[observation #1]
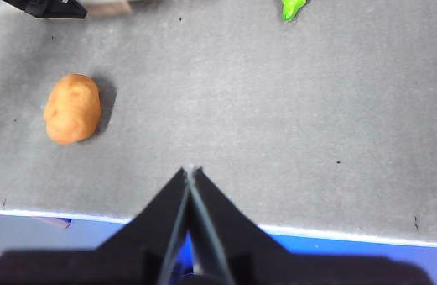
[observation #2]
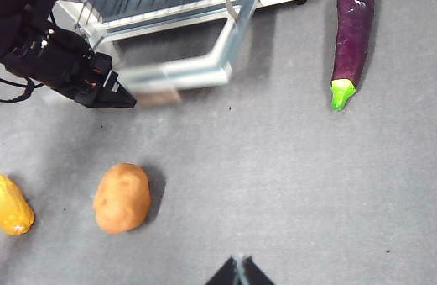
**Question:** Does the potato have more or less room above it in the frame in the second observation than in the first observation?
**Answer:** more

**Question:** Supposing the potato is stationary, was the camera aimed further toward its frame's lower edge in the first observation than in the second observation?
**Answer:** yes

